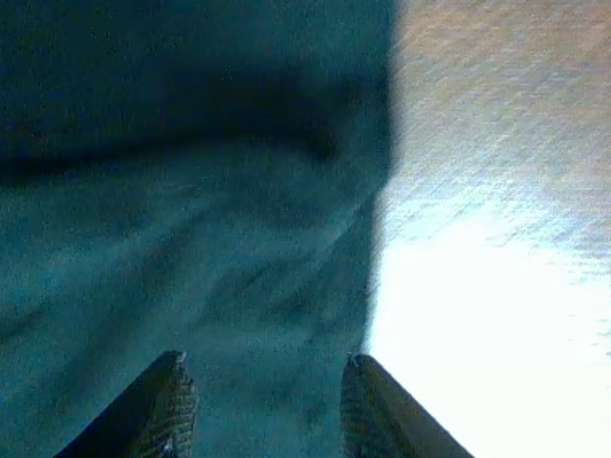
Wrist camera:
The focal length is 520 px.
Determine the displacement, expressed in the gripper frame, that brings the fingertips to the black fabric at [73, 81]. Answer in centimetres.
left 4.7 cm; up 4.3 cm; forward 5.2 cm
